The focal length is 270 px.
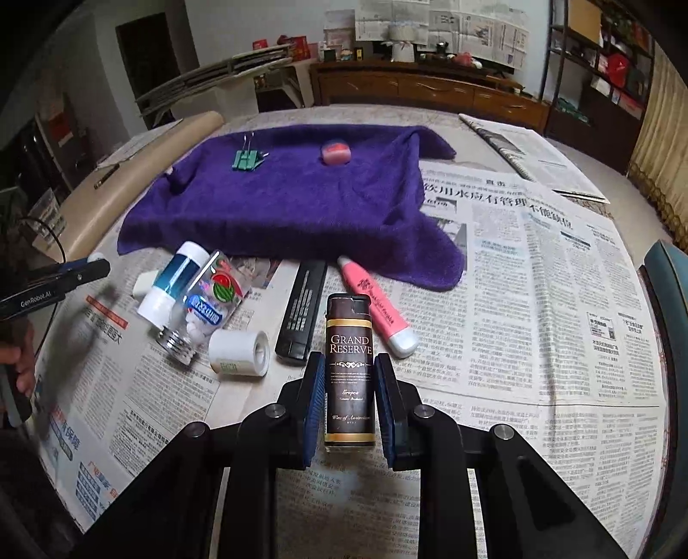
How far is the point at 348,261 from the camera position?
0.192 meters

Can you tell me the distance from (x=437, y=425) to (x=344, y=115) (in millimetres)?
519

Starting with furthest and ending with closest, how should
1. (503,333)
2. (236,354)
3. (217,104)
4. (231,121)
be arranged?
(217,104), (231,121), (503,333), (236,354)

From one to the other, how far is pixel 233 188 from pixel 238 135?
12.8cm

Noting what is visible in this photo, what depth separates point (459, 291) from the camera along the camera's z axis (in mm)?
185

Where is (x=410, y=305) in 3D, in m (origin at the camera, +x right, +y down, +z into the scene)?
(0.043, 0.008, 0.181)

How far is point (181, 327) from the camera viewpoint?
151 mm

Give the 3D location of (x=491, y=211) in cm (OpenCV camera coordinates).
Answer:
(14.5, -8.4, 23.3)

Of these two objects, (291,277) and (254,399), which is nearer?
(254,399)

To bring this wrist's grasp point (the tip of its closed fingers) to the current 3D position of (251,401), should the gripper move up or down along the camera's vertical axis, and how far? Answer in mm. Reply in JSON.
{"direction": "down", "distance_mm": 31}

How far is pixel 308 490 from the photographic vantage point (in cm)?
11.7

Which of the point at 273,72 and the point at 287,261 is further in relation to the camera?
the point at 273,72

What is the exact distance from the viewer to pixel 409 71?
137.8 cm

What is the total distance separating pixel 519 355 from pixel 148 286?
0.967ft

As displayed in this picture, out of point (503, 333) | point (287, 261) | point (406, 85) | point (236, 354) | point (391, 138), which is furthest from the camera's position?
point (406, 85)

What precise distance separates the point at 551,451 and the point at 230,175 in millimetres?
437

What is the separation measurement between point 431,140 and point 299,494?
0.368 m

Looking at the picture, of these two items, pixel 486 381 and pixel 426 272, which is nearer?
pixel 486 381

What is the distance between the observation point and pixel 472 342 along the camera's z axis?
0.530 feet

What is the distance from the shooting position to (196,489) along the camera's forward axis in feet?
0.140

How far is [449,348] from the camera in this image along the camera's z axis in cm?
16.1

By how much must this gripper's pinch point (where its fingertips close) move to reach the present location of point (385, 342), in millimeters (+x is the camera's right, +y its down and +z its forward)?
(23, -5, 37)

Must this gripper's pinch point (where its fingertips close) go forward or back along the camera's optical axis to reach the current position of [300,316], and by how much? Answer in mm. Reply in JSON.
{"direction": "forward", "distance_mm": 40}

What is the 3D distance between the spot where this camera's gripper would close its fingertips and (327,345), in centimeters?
1.7

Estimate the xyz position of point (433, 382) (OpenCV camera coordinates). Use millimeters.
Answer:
(51, 54, 149)

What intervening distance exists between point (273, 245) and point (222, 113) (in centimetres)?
153.0

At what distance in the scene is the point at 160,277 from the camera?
0.562ft
